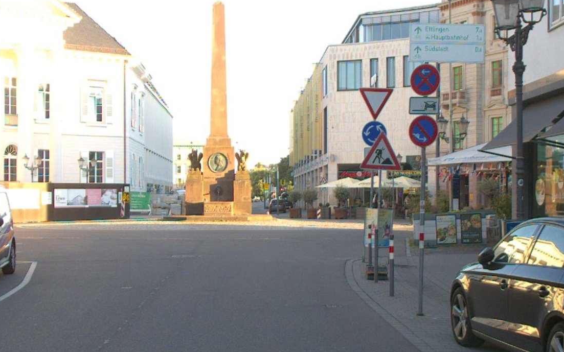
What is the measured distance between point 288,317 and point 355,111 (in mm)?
61434

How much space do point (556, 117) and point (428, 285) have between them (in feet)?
18.4

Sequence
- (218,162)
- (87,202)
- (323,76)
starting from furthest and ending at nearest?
(323,76)
(87,202)
(218,162)

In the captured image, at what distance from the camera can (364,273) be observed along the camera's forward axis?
17.2 m

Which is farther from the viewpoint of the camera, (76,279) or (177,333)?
(76,279)

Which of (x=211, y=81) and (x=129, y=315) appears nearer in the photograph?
(x=129, y=315)

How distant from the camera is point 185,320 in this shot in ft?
34.1

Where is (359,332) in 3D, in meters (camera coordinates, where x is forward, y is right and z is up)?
(9.78, 0.92, -1.77)

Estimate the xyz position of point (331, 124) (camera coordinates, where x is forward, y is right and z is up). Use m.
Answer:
(72.13, 4.31, 4.23)

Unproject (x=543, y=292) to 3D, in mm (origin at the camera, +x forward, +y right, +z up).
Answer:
(6934, 2178, -933)

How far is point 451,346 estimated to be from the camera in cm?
890

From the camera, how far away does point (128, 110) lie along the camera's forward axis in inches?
2817

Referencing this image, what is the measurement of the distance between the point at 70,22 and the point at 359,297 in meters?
54.8

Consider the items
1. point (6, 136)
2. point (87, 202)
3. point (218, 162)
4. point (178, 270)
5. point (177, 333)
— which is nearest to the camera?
point (177, 333)

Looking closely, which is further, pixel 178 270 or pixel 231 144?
pixel 231 144

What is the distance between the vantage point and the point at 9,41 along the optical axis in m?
59.4

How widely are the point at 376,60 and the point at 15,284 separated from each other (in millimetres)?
58689

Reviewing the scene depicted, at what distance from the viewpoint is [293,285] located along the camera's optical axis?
48.0ft

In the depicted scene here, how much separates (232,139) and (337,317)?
35.2m

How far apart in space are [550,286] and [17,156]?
204 ft

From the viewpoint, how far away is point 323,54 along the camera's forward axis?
75.6 meters

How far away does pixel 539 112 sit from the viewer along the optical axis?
20466 mm

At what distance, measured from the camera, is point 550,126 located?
59.6 feet
